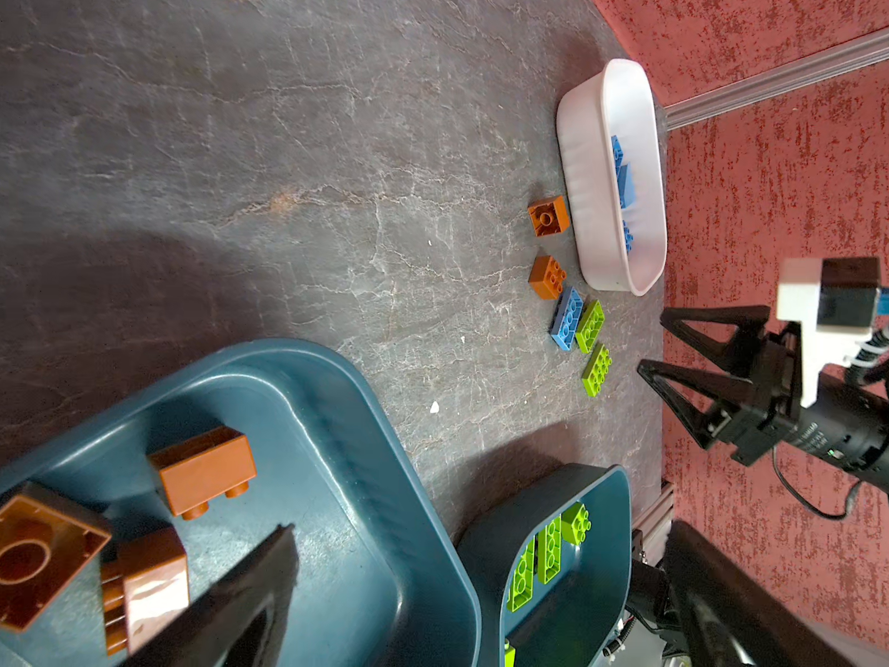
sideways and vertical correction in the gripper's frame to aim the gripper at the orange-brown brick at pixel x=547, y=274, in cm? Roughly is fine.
7 cm right, then 4 cm down
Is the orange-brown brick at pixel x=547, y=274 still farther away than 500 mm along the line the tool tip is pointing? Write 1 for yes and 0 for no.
0
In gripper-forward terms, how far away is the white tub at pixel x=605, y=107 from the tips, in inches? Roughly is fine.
15 in
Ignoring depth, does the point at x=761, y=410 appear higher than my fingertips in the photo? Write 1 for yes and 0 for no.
1
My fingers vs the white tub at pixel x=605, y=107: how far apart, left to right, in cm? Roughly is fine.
13 cm right
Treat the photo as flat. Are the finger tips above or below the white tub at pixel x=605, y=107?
below
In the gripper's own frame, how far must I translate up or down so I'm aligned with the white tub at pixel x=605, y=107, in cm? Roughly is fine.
11 cm up
